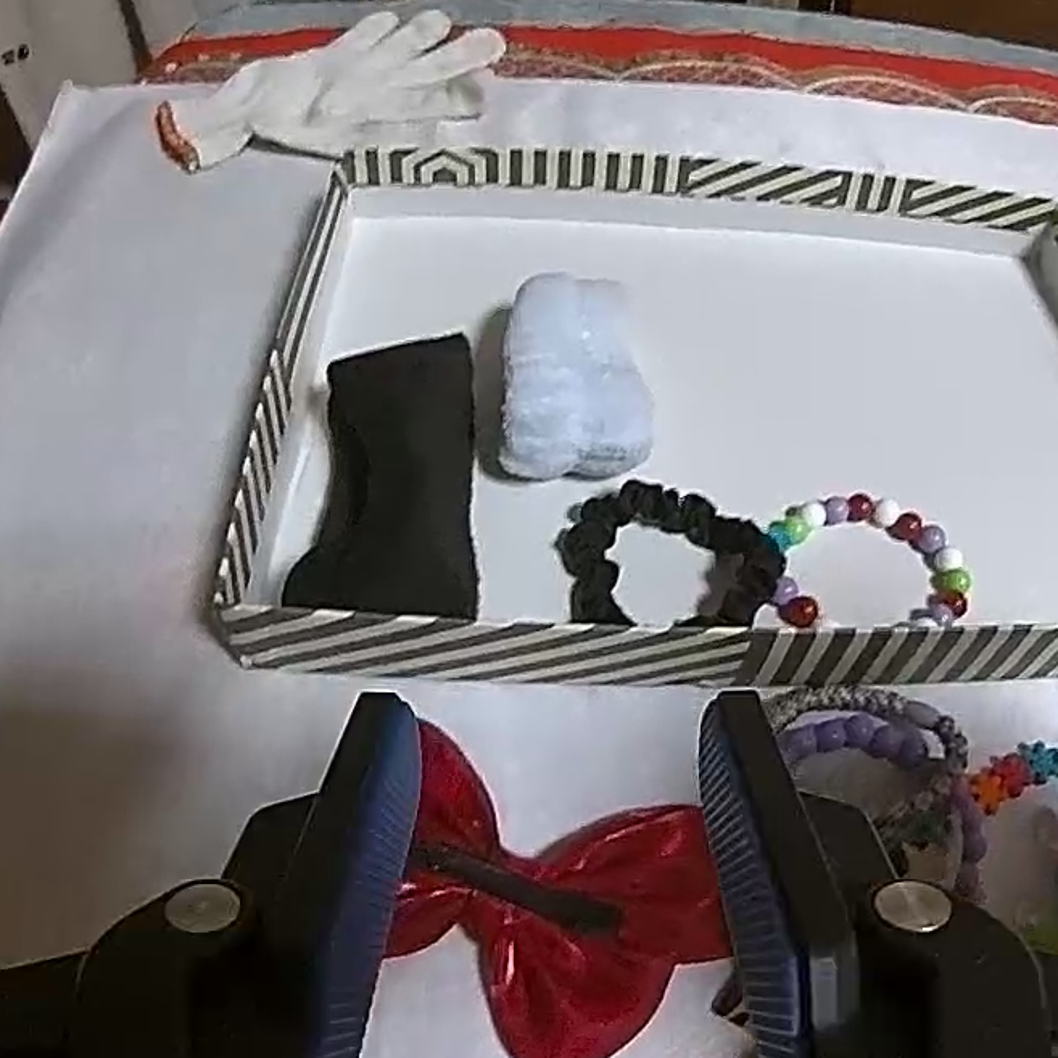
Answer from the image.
Question: If the two objects were actually the same size, which would look bigger in the image, the white glove or the white fluffy scrunchie at (570, 393)?
Answer: The white fluffy scrunchie

Question: Suppose you tipped the photo onto its side so its top edge faced right. Which of the white glove or the white fluffy scrunchie at (570, 393) would sit nearer the left edge?
Answer: The white fluffy scrunchie

Question: To drag a cursor across this photo from the white glove to the red bow, which way would you move the mouse, right or left?
Answer: Right

Question: If you extend the line from the black headband through the red bow beyond the red bow, does it keep heading left or right horizontally?
Answer: Right

Question: For a narrow frame that holds only half the photo, right or left, which half should go in so the white glove is included?
Answer: Left

